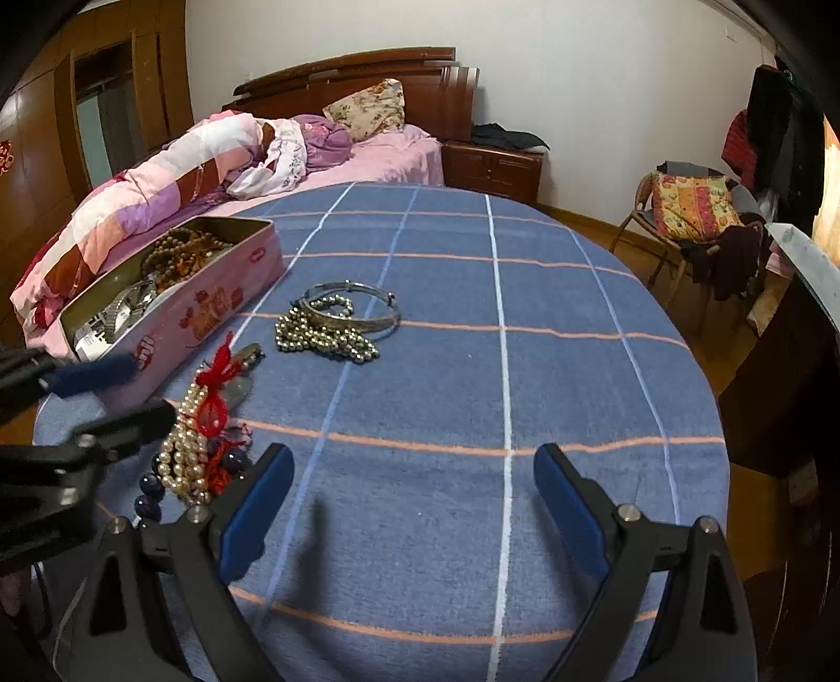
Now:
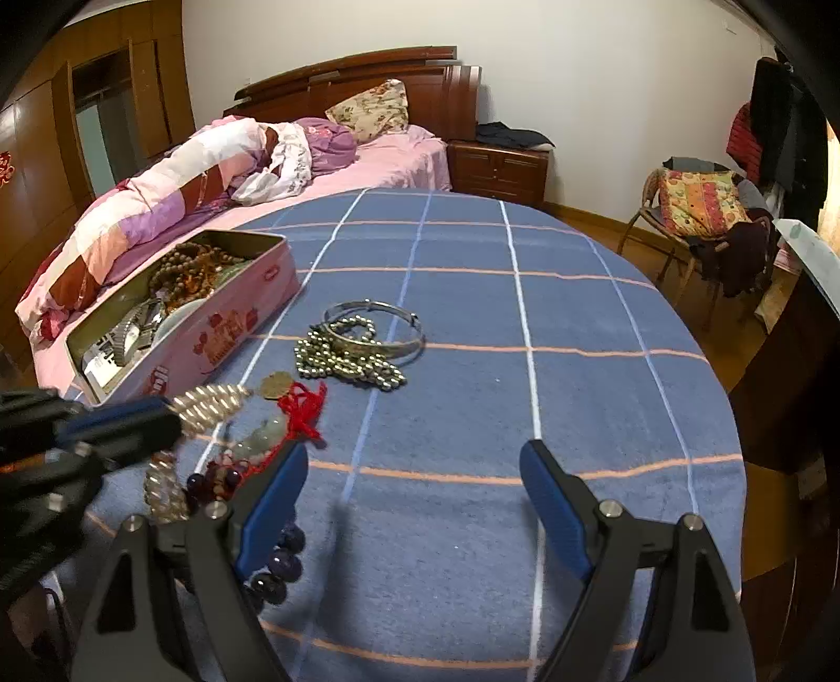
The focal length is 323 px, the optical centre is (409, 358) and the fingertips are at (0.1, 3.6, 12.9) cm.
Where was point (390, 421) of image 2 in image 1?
[362, 391]
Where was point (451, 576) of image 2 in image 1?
[414, 543]
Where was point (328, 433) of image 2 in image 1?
[301, 402]
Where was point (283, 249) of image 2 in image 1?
[270, 232]
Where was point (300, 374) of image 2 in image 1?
[278, 348]
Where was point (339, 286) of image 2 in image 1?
[323, 270]
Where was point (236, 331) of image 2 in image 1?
[221, 309]
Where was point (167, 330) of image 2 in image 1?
[155, 305]
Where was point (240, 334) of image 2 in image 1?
[225, 312]
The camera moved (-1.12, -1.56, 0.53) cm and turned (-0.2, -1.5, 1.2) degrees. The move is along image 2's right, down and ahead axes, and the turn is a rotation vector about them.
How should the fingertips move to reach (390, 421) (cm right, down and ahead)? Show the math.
Same point in image 1: (362, 391)
Lens distortion: small
With the camera's turn undone = (362, 391) rotated by (0.2, 1.5, -1.2) degrees = (371, 391)
Shift in y = 391 - 421 = -30 px
Pixels from centre = 391 - 358 = 33 px
Depth = (focal length × move down - pixels from centre × move ahead) / shift = (323 × (-1.56) - 33 × 0.53) / (-30) = (-503.88 - 17.49) / (-30) = -521.37 / (-30) = 17.4 cm
Right of the camera = (x - centre x) × depth / focal length = (390 - 409) × 17.4 / 323 = -1.0 cm
Down from the camera = (y - centre y) × depth / focal length = (421 - 358) × 17.4 / 323 = 3.4 cm
From the fingertips = (right, down, depth) - fingertips = (-1.0, 3.4, 17.4) - (0.1, 3.6, 12.9) = (-1.1, -0.2, 4.5) cm
Between the fingers? no
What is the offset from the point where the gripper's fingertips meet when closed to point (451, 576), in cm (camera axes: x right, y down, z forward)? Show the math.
Same point in image 1: (414, 543)
Lens distortion: too large to triangulate
Estimated depth ≈ 11.2 cm
Right of the camera ≈ 1.8 cm
Down from the camera ≈ 9.1 cm
From the fingertips = (right, down, depth) - fingertips = (1.8, 9.1, 11.2) - (0.1, 3.6, 12.9) = (1.7, 5.5, -1.7) cm
Between the fingers? no
